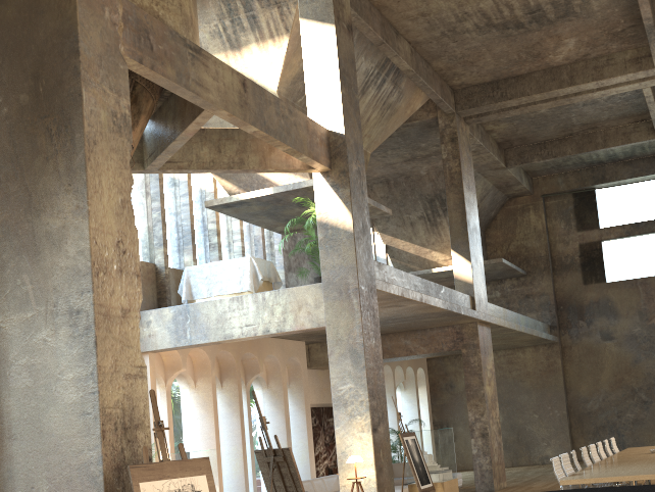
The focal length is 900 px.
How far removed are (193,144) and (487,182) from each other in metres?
15.3

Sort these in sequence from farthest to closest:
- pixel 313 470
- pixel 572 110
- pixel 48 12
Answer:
pixel 572 110 → pixel 313 470 → pixel 48 12

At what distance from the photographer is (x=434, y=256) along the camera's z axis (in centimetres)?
2791

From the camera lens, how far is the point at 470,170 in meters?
21.8

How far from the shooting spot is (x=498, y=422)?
67.6ft

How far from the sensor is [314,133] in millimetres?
13802

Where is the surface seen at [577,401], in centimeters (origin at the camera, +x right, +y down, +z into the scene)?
(806, 499, 2812)

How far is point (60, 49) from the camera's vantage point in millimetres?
7630

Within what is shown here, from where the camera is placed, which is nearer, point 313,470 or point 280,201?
point 280,201

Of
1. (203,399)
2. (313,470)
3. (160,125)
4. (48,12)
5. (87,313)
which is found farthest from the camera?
(313,470)

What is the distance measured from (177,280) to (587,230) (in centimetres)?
1600

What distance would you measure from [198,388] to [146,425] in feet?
33.5

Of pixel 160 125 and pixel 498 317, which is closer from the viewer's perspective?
pixel 160 125

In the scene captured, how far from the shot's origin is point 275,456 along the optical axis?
28.0ft

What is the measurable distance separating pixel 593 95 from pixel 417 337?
692 cm

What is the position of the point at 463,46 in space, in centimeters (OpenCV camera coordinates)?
(286, -414, 1902)

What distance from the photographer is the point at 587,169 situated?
28.9 meters

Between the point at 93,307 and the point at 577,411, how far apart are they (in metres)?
23.7

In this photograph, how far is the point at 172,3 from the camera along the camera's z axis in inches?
427

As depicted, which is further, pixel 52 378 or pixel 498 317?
pixel 498 317

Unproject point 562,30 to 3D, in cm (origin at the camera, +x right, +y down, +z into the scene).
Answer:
(482, -440, 1856)

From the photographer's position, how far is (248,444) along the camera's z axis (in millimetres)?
19021

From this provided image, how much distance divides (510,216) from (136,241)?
76.4ft
